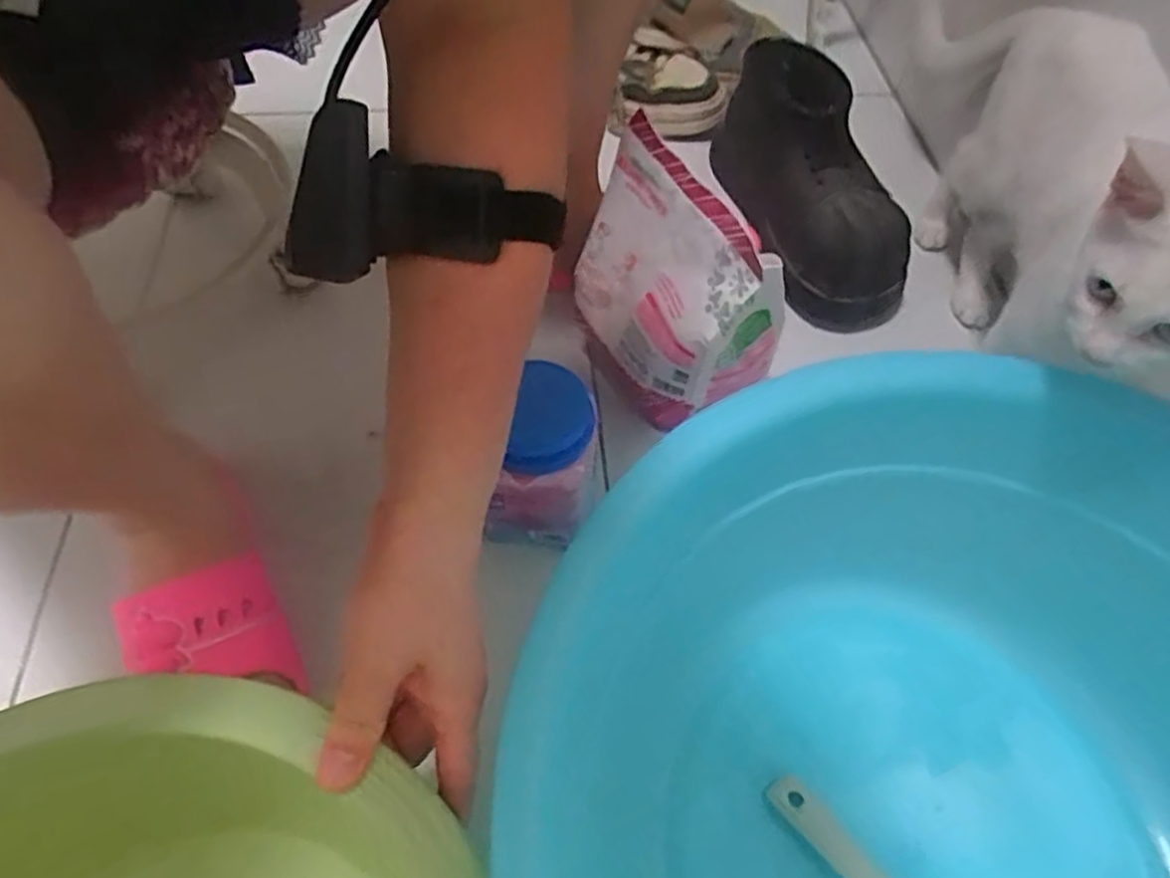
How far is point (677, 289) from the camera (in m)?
0.496
